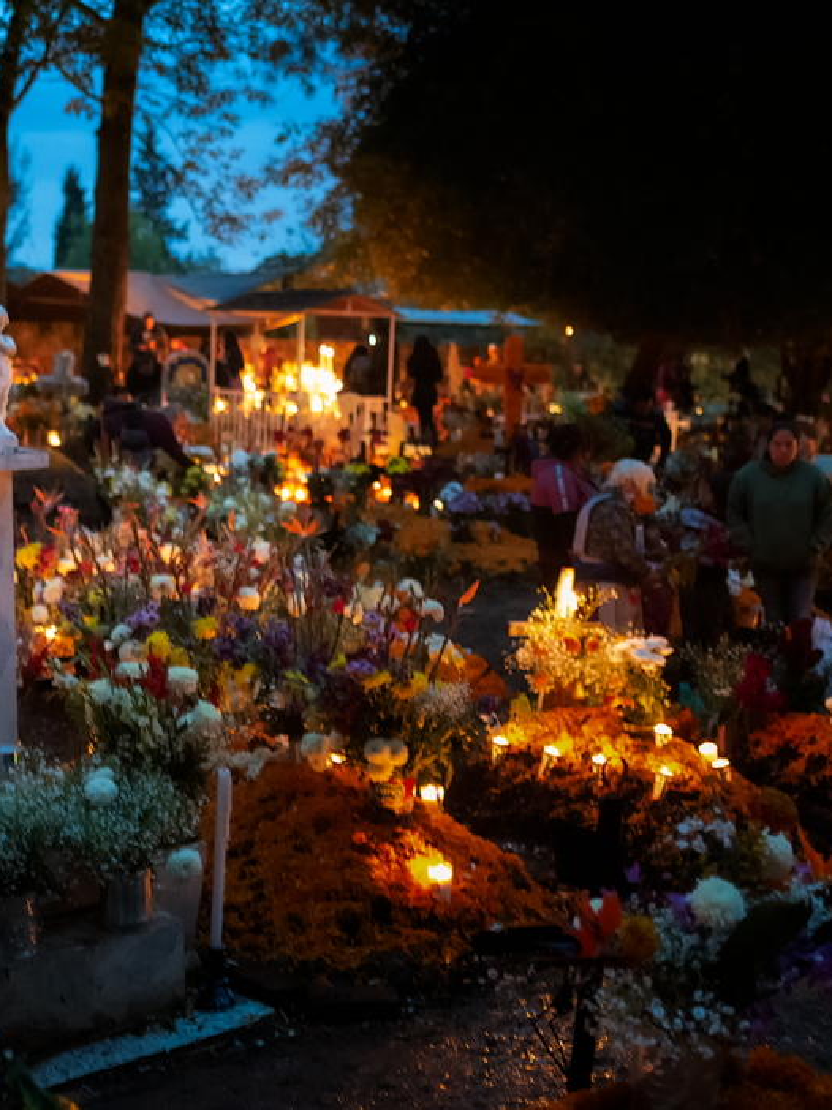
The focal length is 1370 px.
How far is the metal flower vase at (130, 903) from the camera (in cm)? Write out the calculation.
Edge pixels: (127, 874), (127, 930)
Physical size ≈ 17.7 cm
Size in pixels = 930 - 874 = 56 px
Depth = focal length * physical size / size in pixels = 1370 * 17.7 / 56 = 433.0 cm
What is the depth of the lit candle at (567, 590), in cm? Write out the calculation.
Edge pixels: (566, 567), (566, 619)
Physical size ≈ 26.3 cm
Size in pixels = 619 - 567 = 52 px
Depth = focal length * physical size / size in pixels = 1370 * 26.3 / 52 = 692.9 cm
